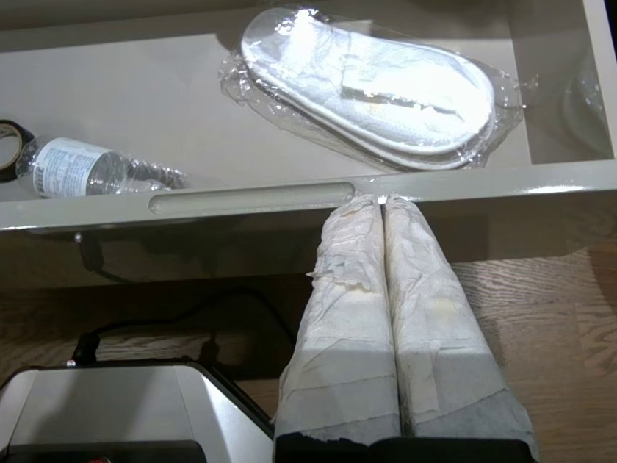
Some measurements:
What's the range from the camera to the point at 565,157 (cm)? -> 40.0 centimetres
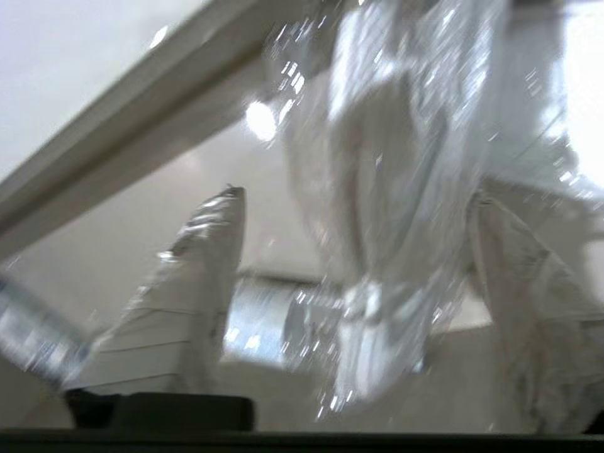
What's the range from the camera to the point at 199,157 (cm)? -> 36.5 centimetres
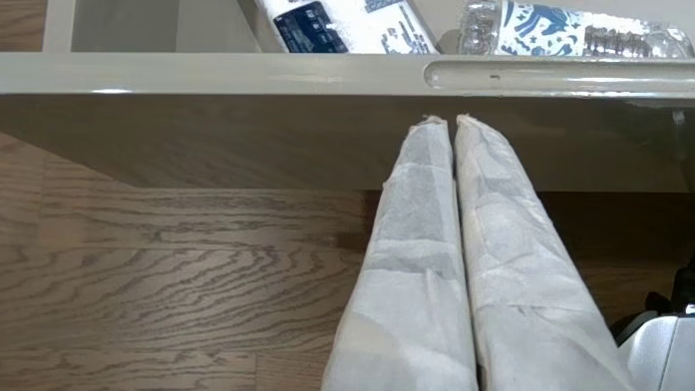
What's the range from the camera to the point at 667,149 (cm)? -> 31.9 centimetres
